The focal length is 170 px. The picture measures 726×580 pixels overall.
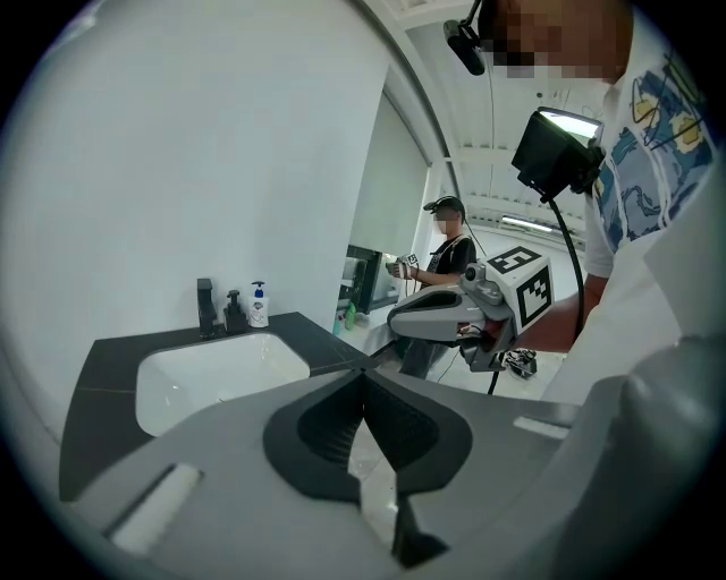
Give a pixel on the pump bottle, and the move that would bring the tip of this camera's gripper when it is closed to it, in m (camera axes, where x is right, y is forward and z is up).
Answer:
(260,305), offset (-0.367, 0.429, -0.006)

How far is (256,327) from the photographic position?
1.841ft

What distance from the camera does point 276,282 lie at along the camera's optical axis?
26.17 inches

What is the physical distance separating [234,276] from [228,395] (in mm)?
401

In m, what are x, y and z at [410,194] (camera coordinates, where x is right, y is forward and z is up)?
(0.566, 1.920, 1.162)

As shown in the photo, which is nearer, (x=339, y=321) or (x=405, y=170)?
(x=339, y=321)

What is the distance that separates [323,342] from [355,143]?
3.289 ft

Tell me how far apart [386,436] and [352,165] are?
1037 millimetres

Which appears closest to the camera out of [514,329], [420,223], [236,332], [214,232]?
[514,329]

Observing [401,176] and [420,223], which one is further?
[420,223]

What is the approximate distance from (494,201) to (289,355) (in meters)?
4.563

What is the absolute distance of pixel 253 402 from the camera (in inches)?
2.40

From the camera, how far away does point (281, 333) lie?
0.578m

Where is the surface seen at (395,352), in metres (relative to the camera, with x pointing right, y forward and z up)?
(0.391, 2.051, -0.813)

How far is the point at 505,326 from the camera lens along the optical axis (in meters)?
0.145

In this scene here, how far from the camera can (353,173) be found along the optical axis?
82.6 cm

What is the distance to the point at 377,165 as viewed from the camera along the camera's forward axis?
131.7cm

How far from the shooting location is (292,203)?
62.0 centimetres
